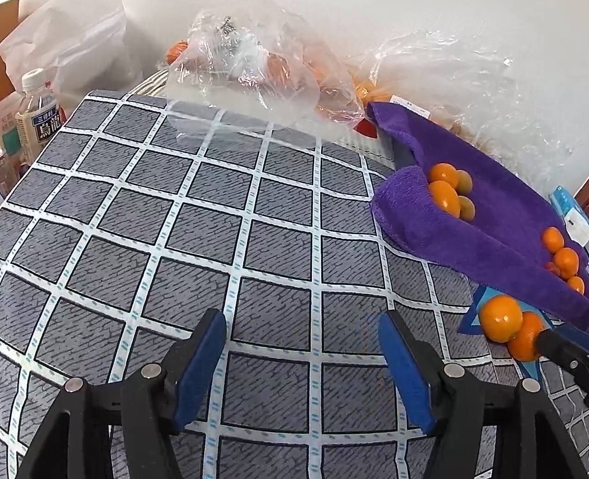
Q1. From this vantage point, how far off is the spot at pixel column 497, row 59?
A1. 25.3 cm

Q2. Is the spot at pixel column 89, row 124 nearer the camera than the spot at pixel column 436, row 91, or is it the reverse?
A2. the spot at pixel column 89, row 124

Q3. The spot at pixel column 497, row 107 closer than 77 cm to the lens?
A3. yes

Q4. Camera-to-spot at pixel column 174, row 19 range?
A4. 32.9 cm

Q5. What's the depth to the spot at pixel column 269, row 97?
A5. 23.1 cm

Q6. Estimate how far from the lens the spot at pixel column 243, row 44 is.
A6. 22.9 cm

